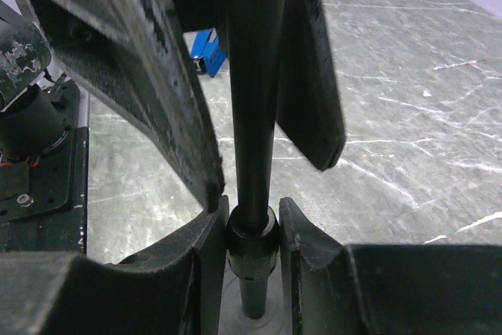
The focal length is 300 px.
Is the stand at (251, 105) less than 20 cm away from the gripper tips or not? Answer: yes
